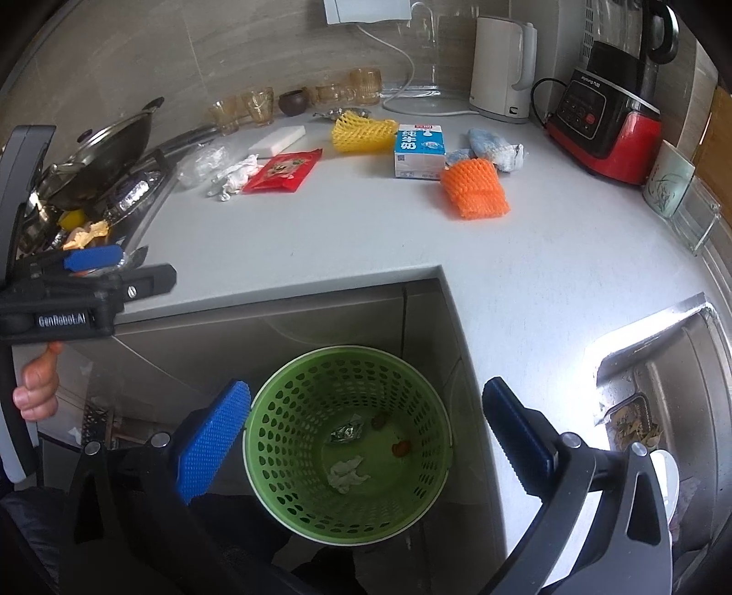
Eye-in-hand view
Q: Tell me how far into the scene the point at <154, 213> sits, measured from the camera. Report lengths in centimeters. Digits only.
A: 38.3
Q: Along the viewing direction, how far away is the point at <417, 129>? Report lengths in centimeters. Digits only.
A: 34.6
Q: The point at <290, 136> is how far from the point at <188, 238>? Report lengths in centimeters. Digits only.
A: 25.9
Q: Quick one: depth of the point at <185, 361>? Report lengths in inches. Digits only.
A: 15.7
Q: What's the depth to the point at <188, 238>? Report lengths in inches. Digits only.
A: 12.6
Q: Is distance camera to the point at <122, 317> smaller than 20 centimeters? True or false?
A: False.
